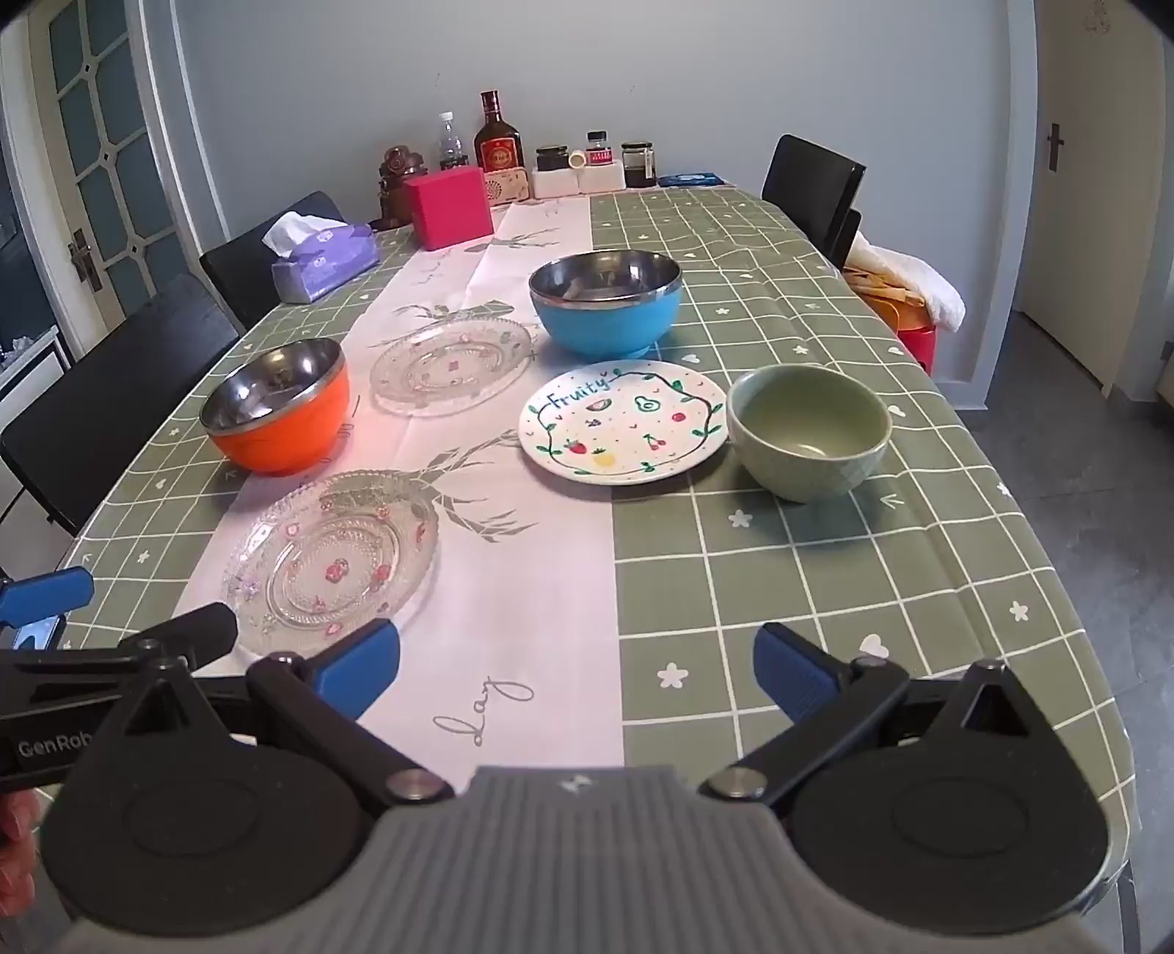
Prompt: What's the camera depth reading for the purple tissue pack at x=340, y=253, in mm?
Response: About 743 mm.

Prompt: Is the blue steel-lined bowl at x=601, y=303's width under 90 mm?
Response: no

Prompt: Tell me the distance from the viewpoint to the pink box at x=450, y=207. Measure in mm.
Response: Maybe 792 mm.

